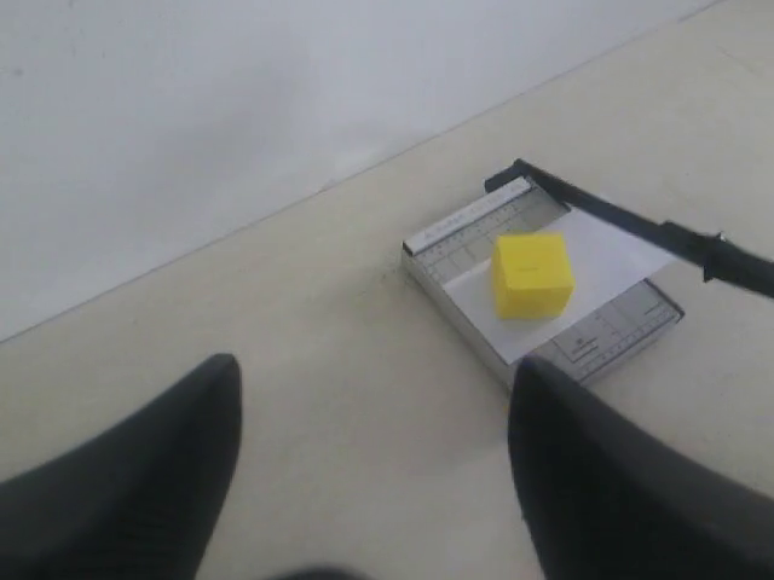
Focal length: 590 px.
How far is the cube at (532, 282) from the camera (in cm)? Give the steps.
Real size ≈ 8.1 cm
Edges: (530, 235), (534, 318)
Apparent size = √((534 − 530)² + (318 − 235)²) = 83 px
Depth = focal length × real size ÷ apparent size = 590 × 8.1 ÷ 83 = 57.6 cm
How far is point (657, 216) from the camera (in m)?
0.684
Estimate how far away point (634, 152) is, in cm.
73.7
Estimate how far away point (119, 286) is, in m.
0.665
